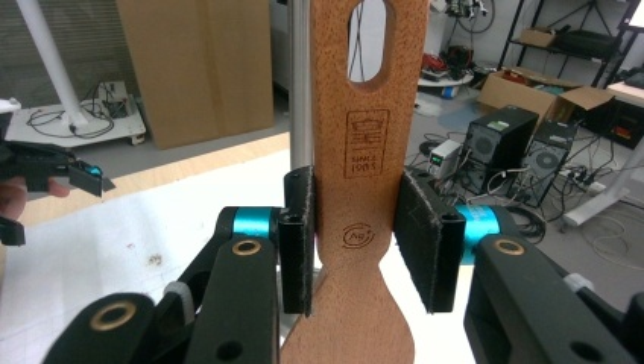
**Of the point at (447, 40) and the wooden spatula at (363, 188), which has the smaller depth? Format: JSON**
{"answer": "wooden spatula at (363, 188)"}

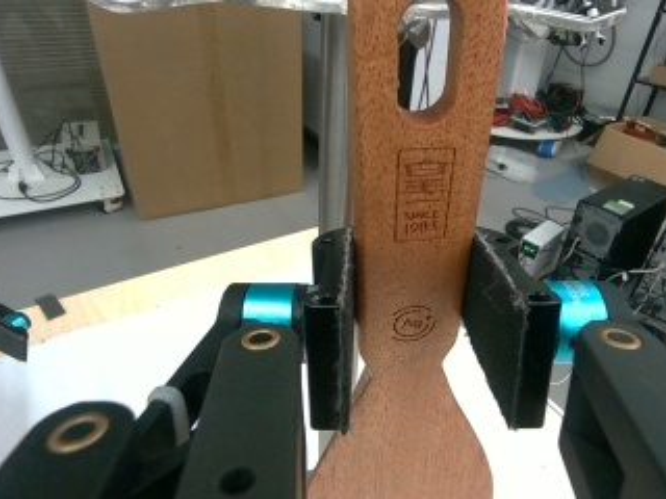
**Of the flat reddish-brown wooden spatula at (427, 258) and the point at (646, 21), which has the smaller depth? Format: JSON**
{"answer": "flat reddish-brown wooden spatula at (427, 258)"}

